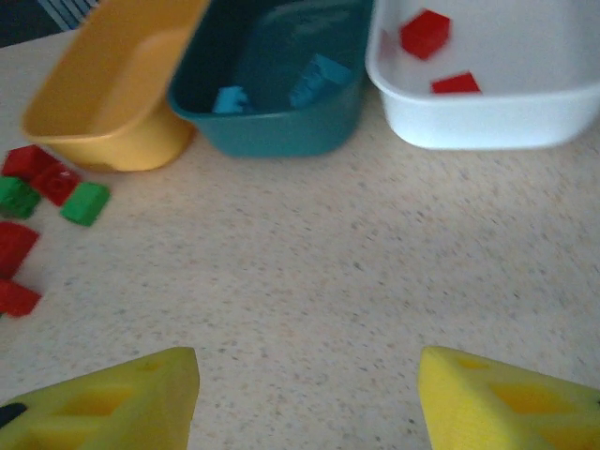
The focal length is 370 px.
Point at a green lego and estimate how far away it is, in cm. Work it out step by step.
Location: (88, 199)
Opposite edges: (73, 222), (97, 183)
Span in pixels = sqrt((97 - 73)**2 + (222 - 183)**2) = 46 px
Physical span ~ 4.2 cm
Distance from the camera = focal length * physical span / span in pixels = 370 * 4.2 / 46 = 33.8 cm
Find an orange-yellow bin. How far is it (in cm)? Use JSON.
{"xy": [100, 112], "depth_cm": 42.0}
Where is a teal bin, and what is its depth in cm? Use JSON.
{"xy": [269, 75], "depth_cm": 37.5}
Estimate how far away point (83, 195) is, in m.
0.347
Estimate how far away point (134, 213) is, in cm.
34.0
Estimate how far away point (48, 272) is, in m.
0.334
